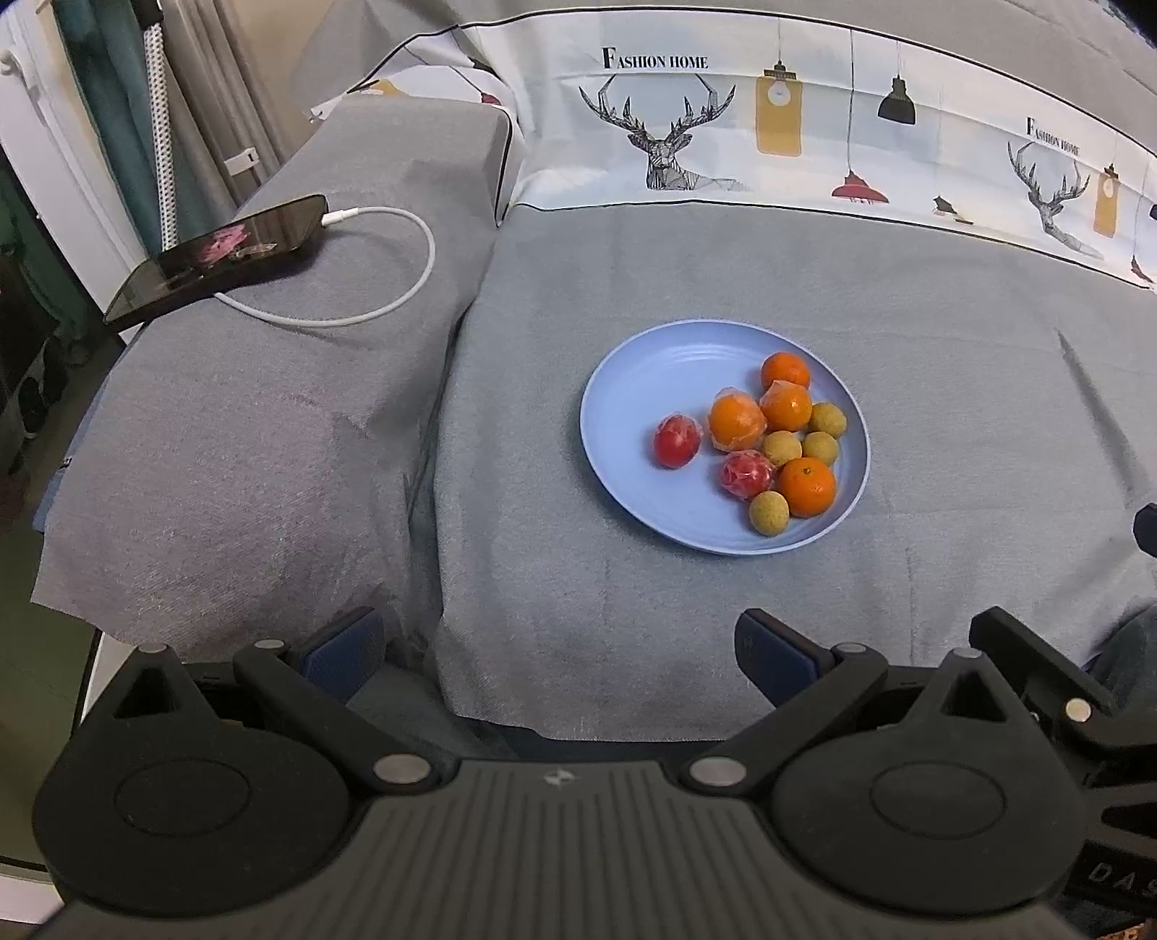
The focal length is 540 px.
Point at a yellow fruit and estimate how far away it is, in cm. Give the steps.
Pixel: (769, 513)
Endpoints: (769, 491), (769, 535)
Apparent size = 535 − 491 = 44 px
Actual size ≈ 2.6 cm
Distance = focal length × actual size ÷ apparent size = 540 × 2.6 ÷ 44 = 31.9 cm
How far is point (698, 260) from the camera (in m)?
0.479
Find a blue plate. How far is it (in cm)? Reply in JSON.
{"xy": [672, 366], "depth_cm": 39.0}
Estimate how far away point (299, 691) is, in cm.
7.5
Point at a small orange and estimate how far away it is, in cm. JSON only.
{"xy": [785, 366], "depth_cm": 34.9}
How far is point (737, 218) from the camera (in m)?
0.516
